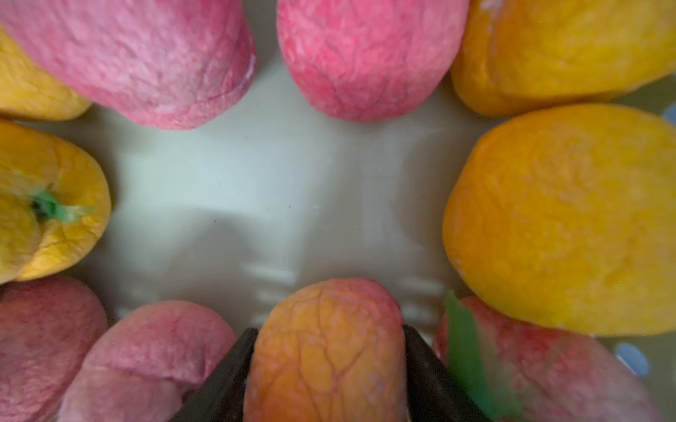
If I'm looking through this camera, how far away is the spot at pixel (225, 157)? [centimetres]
roughly 10.9 cm

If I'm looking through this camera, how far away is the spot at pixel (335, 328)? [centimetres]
roughly 6.9 cm

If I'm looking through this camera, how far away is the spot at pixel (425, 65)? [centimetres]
roughly 6.5 cm

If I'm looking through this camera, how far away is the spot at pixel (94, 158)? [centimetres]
roughly 11.4 cm

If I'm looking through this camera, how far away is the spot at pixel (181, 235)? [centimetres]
roughly 11.7 cm

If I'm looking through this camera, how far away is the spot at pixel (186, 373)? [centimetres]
roughly 8.1 cm

